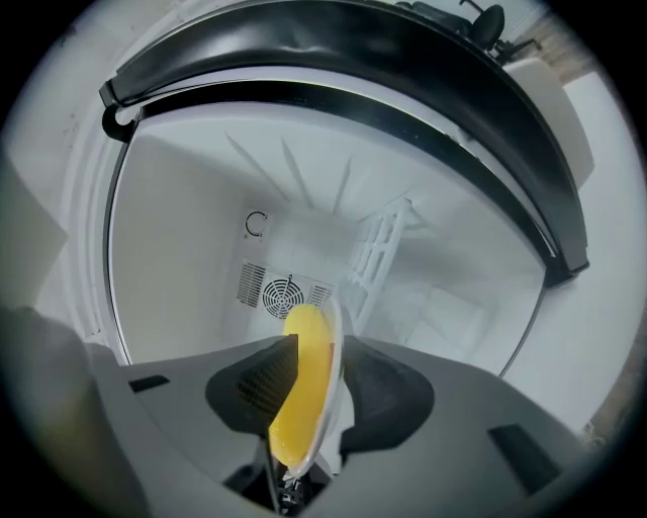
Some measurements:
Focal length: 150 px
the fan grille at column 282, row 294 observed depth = 278mm
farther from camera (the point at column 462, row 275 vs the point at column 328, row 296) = the point at column 328, row 296
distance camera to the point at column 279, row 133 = 66mm
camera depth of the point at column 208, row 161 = 121mm
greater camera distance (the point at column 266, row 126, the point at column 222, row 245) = the point at column 222, row 245
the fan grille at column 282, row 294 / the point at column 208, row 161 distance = 234mm
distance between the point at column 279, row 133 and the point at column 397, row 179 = 70mm
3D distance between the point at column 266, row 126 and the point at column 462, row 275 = 280mm
